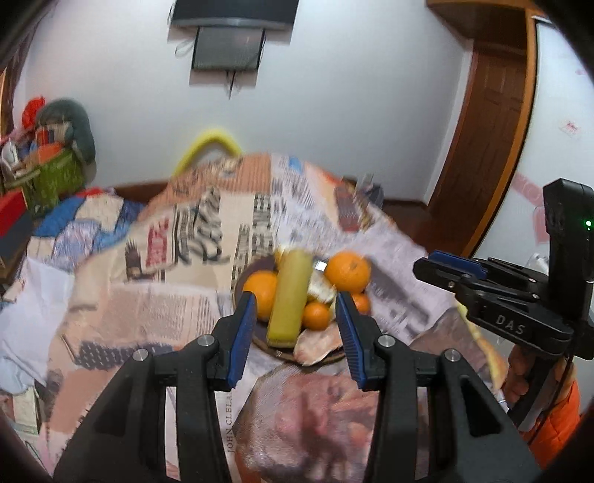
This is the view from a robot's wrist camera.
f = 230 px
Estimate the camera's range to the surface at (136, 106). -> Depth: 97.5 cm.
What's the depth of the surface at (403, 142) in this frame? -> 175.7 cm, roughly.
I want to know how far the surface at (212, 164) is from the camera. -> Roughly 68.1 cm from the viewpoint.
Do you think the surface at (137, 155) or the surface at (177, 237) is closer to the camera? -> The surface at (177, 237), by the look of it.
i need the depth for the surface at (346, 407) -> About 19.5 cm.
